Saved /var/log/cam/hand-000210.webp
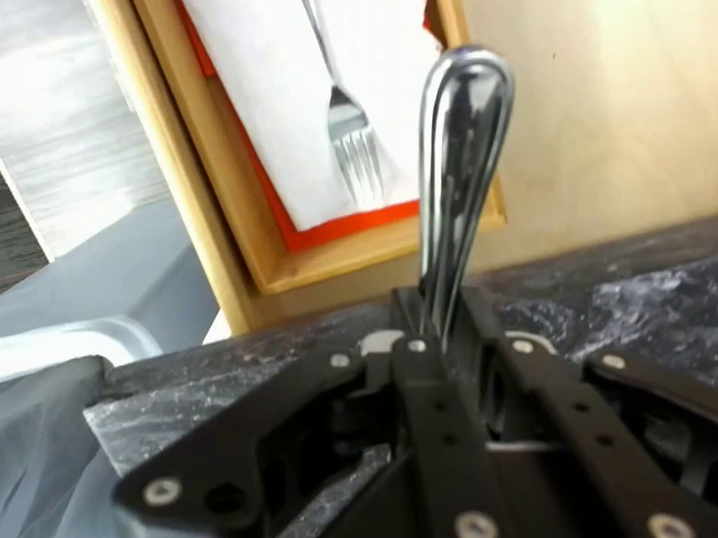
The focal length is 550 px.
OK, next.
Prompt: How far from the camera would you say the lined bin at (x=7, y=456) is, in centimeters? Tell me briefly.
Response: It's roughly 67.7 cm from the lens.

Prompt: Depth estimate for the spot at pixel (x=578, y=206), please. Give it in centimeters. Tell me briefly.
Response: Maybe 37.6 cm.

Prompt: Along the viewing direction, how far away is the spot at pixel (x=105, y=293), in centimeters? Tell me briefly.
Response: 55.8 cm or so.

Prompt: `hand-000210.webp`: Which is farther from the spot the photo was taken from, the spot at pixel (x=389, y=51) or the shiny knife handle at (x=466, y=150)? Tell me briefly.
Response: It would be the spot at pixel (x=389, y=51).

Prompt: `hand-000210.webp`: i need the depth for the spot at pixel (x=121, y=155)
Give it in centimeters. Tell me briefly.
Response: About 107.8 cm.

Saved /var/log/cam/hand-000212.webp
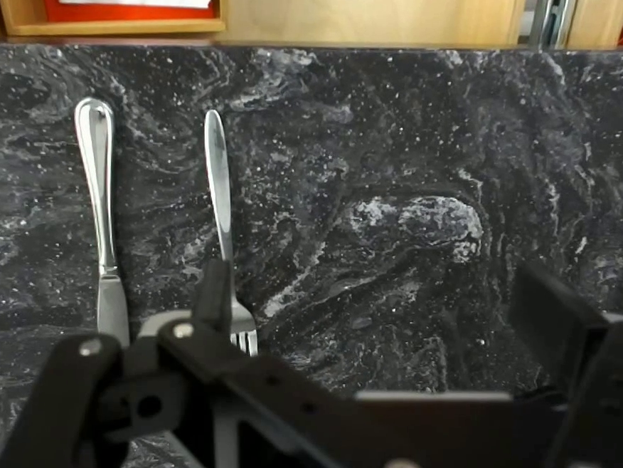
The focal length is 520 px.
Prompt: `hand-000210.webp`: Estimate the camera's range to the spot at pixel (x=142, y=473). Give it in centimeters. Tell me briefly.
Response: Depth: 8.6 cm.

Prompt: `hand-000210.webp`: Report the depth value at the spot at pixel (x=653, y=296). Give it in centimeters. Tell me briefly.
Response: 23.1 cm, roughly.

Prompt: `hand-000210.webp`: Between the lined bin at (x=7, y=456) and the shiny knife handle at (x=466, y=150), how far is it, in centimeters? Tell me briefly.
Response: Somewhere around 76.2 cm.

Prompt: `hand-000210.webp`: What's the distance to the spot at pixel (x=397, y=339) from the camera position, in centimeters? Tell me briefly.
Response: Around 13.1 cm.

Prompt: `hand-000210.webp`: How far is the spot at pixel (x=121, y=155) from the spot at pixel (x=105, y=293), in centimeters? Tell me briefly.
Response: ~61.5 cm

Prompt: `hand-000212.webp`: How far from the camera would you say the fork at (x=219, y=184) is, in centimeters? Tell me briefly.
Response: Its depth is about 31.7 cm.

